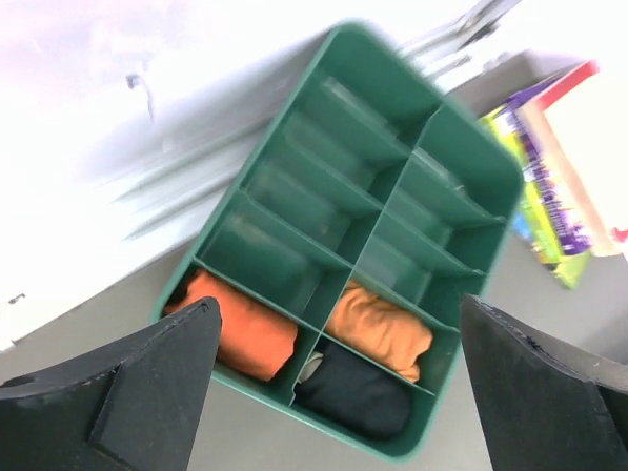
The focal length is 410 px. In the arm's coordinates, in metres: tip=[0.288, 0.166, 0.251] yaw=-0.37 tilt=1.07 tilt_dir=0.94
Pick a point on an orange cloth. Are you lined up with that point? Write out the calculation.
Orange cloth: pixel (368, 323)
Going straight down, the gripper lands at: (240, 308)
Error right in the picture ≈ 0.112 m
Error up in the picture ≈ -0.013 m
Picture right, in the arm's axes = (cos(yaw), sin(yaw)) = (cos(-0.37), sin(-0.37)) = (0.932, -0.362)
Picture up, in the arm's axes = (-sin(yaw), cos(yaw)) = (0.362, 0.932)
Move = error right × picture right + error up × picture up = 0.112 × (0.932, -0.362) + (-0.013) × (0.362, 0.932) = (0.100, -0.053) m
Target = tip + move = (0.288, 0.166) + (0.100, -0.053) = (0.388, 0.113) m
Length of the move = √(0.100² + (-0.053)²) = 0.113 m
Lined up (within 0.02 m)? 0.113 ≥ 0.02, so no
